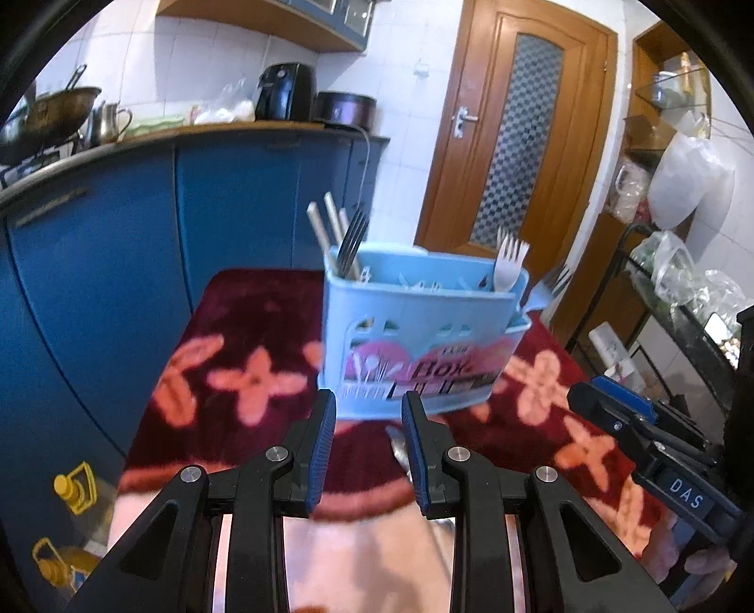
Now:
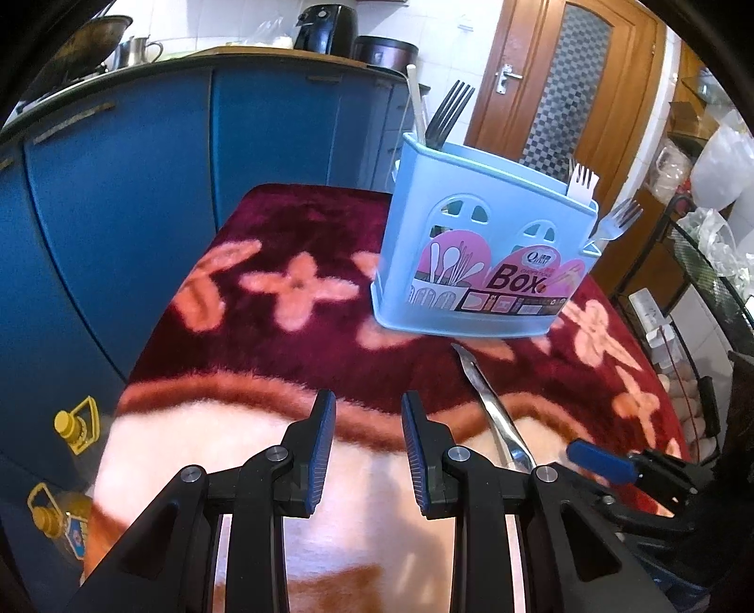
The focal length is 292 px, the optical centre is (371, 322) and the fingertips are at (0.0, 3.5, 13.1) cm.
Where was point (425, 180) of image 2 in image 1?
[338, 305]
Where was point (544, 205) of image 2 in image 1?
[452, 308]
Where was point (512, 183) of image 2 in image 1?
[416, 297]
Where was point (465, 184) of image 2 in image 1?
[373, 306]
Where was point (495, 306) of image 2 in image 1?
[425, 390]
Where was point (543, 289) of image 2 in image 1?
[470, 369]
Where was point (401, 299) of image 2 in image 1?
[338, 394]
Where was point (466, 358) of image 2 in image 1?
[398, 440]
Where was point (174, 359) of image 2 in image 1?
[159, 451]
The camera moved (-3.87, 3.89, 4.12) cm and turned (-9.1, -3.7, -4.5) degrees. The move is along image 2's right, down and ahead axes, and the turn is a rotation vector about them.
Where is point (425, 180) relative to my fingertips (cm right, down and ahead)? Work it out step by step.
Match in image 1: (338, 305)
Lens distortion: too large to triangulate
Depth ≈ 15.1 cm
Right of the camera ≈ 3.1 cm
Down from the camera ≈ -8.1 cm
Offset = (right, down, depth) - fingertips = (3.1, -8.1, 15.1) - (0.0, 3.5, 13.1) = (3.1, -11.6, 2.0) cm
Between the fingers? no
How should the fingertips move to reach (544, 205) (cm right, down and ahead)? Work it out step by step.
Match in image 1: (452, 308)
Lens distortion: too large to triangulate
Depth ≈ 15.5 cm
Right of the camera ≈ 11.3 cm
Down from the camera ≈ -7.7 cm
Offset = (right, down, depth) - fingertips = (11.3, -7.7, 15.5) - (0.0, 3.5, 13.1) = (11.3, -11.2, 2.4) cm
Between the fingers? no
